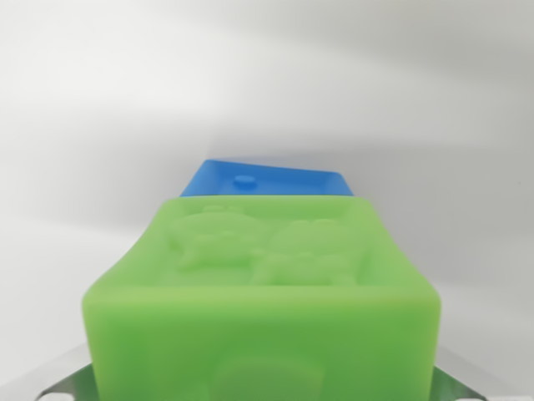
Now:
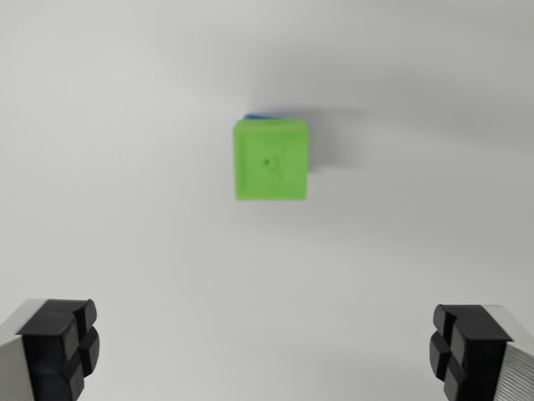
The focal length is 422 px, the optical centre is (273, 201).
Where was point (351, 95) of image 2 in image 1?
[476, 113]
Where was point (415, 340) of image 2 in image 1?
out of view
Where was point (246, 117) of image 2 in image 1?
[209, 168]
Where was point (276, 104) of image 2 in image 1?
[284, 137]
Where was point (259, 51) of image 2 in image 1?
out of view
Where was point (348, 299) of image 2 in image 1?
out of view
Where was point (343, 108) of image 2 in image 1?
[452, 145]
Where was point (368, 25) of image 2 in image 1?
out of view
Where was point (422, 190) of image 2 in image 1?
out of view
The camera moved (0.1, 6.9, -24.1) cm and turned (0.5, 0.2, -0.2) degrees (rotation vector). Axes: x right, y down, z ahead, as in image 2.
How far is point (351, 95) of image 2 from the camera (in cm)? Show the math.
In image 1: (476, 113)
Lens distortion: small
With the camera's turn undone = (476, 113) rotated by (-0.5, -0.2, 0.2) degrees = (474, 118)
Parallax in x = 474 − 351 = 123 px
Pixels from centre = 474 − 273 = 201 px
Depth = (focal length × move right − pixels from centre × move ahead) ÷ parallax = (422 × 0.1 − 201 × (-24.1)) ÷ 123 = (42.2 − (-4844.1)) ÷ 123 = 4886.3 ÷ 123 = 39.7 cm
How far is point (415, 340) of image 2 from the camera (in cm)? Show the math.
In image 1: out of view, so can't triangulate
Estimated depth ≈ 47.2 cm
